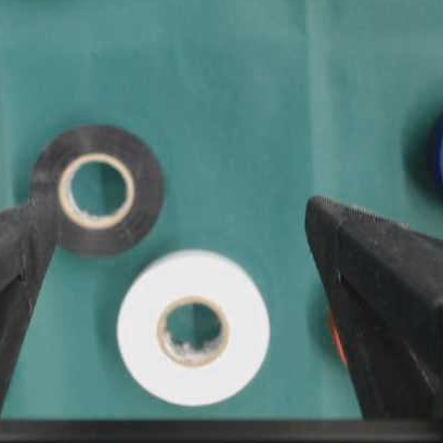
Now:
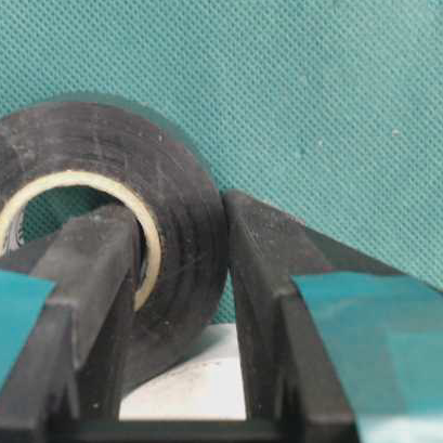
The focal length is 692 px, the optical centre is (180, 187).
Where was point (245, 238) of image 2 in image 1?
on the gripper
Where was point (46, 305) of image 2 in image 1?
on the gripper
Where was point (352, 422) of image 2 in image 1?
on the gripper
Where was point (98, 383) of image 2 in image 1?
on the gripper
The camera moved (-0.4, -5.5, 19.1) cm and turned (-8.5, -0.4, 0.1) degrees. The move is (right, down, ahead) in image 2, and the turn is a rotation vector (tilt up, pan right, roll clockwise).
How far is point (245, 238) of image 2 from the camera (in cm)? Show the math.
In image 1: it moves with the camera, so can't triangulate
Estimated depth ≈ 12.8 cm
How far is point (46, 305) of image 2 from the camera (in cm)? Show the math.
In image 1: it moves with the camera, so can't triangulate
Estimated depth ≈ 8.7 cm
